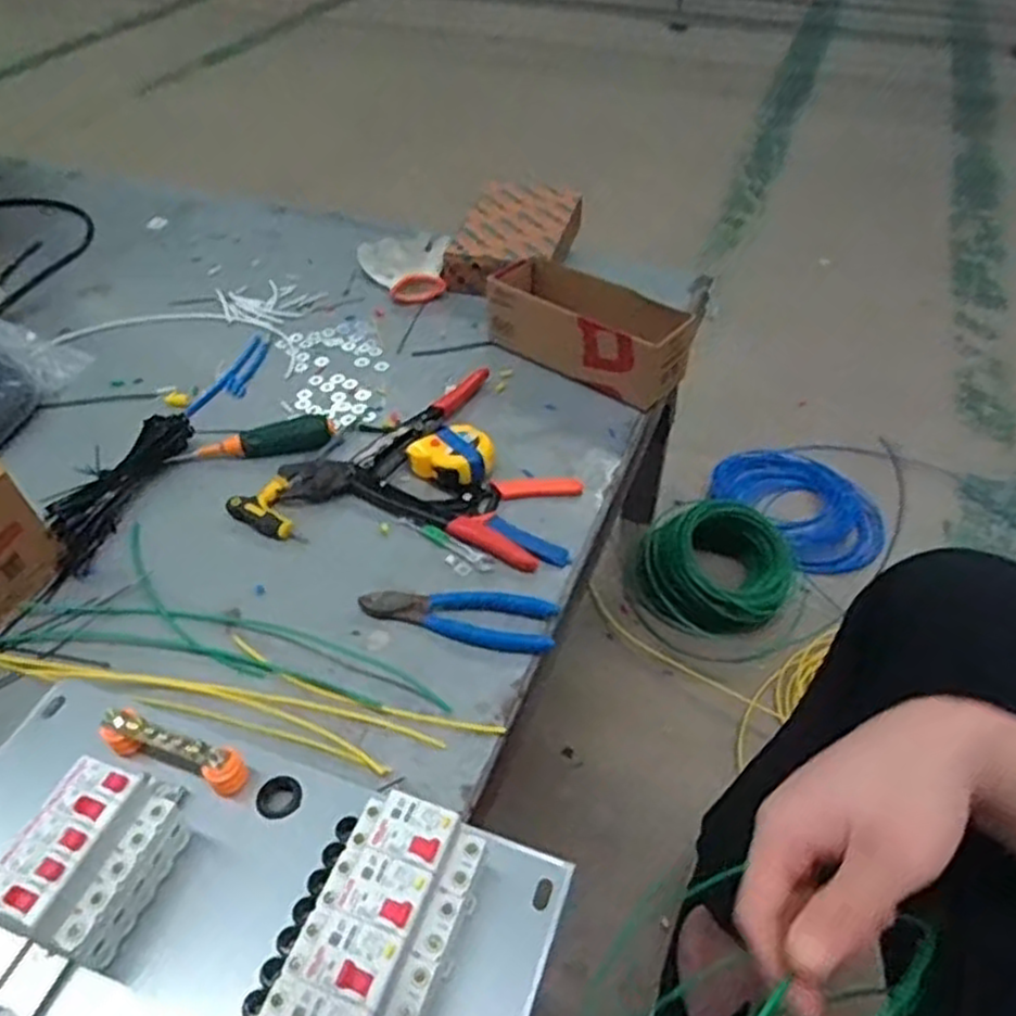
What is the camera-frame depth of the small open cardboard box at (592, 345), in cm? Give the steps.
Edges: (486, 291), (685, 370)
True size parallel to the image plane ≈ 24.0 cm
Size in pixels = √((685 - 486)² + (370 - 291)²) = 214 px
Focal length ≈ 800 px
Depth = focal length · true size / size in pixels = 800 · 24.0 / 214 = 89.7 cm
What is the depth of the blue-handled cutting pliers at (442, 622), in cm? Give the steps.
Edges: (360, 609), (550, 635)
True size parallel to the image plane ≈ 15.8 cm
Size in pixels = √((550 - 360)² + (635 - 609)²) = 192 px
Depth = focal length · true size / size in pixels = 800 · 15.8 / 192 = 65.8 cm
